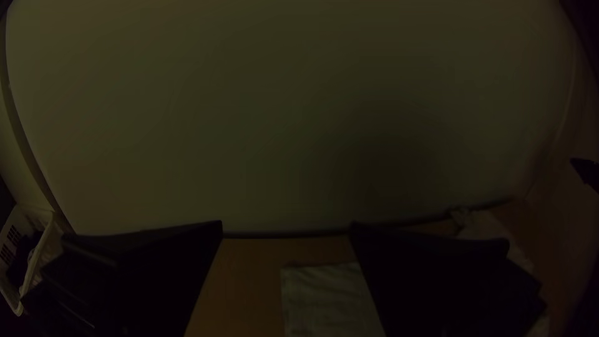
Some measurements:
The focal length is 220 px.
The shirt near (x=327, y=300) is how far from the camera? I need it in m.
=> 0.289 m
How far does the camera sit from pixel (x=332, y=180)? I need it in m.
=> 0.331 m
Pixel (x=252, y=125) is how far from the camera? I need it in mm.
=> 263 mm
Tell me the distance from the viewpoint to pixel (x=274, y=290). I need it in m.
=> 0.304 m
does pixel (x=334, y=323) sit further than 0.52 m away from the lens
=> no
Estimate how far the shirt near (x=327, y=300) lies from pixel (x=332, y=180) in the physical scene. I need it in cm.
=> 19.2 cm
